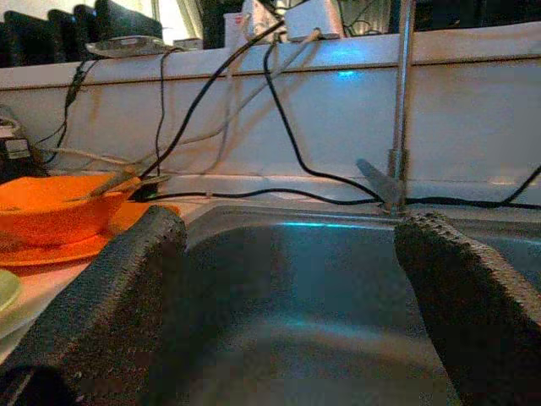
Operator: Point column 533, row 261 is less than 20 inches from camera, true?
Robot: yes
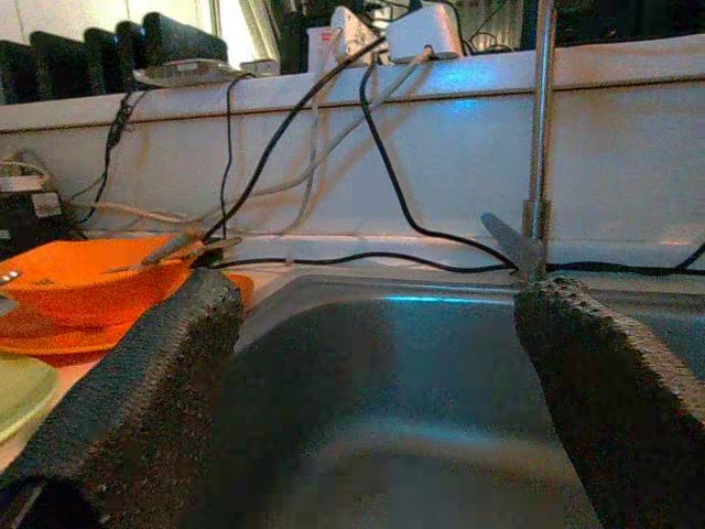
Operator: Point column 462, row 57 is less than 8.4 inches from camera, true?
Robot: no
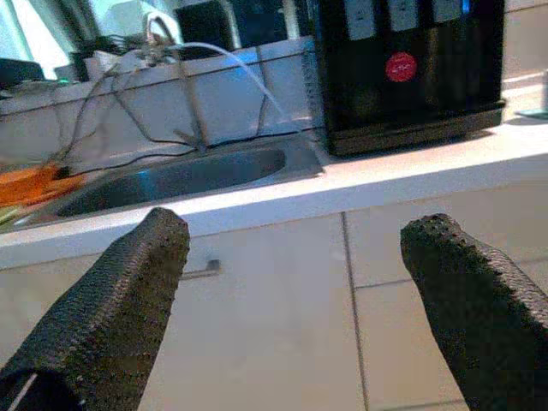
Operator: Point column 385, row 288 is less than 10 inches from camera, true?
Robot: no
